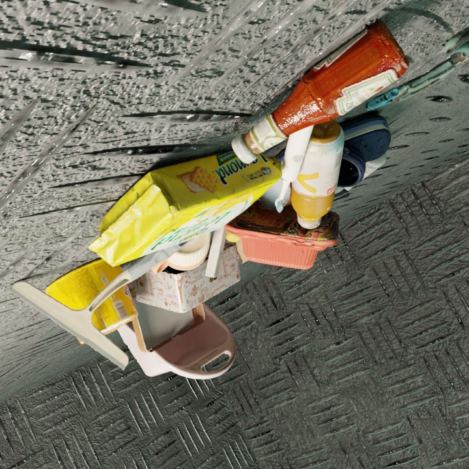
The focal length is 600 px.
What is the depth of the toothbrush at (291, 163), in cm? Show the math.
Edge pixels: (303, 128), (277, 211)
Real size across the view ≈ 11.8 cm
Size in pixels = √((303 − 277)² + (211 − 128)²) = 87 px
Depth = focal length × real size ÷ size in pixels = 600 × 11.8 ÷ 87 = 81.4 cm
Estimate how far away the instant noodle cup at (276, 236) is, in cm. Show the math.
Edge pixels: (226, 226), (337, 242)
Real size across the view ≈ 19.2 cm
Size in pixels = √((337 − 226)² + (242 − 226)²) = 112 px
Depth = focal length × real size ÷ size in pixels = 600 × 19.2 ÷ 112 = 102.9 cm
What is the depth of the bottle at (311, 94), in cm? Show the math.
Edge pixels: (238, 157), (397, 42)
Real size across the view ≈ 21.4 cm
Size in pixels = √((397 − 238)² + (157 − 42)²) = 196 px
Depth = focal length × real size ÷ size in pixels = 600 × 21.4 ÷ 196 = 65.5 cm
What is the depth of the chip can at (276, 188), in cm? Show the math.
Edge pixels: (264, 206), (347, 189)
Real size across the view ≈ 15.0 cm
Size in pixels = √((347 − 264)² + (206 − 189)²) = 85 px
Depth = focal length × real size ÷ size in pixels = 600 × 15.0 ÷ 85 = 105.9 cm
